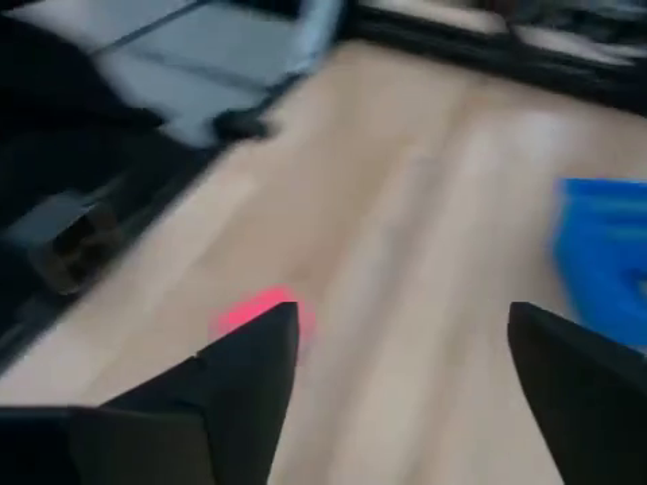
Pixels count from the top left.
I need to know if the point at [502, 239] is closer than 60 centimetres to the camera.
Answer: Yes.
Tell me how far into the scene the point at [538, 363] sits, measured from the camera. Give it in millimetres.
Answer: 86 millimetres.
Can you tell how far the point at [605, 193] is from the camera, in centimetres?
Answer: Approximately 29.4 centimetres.
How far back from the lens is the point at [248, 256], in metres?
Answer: 0.313 metres from the camera.
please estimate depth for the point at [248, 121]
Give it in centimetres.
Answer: Estimated at 41.1 centimetres.
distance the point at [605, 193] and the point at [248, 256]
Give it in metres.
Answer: They're about 0.259 metres apart.
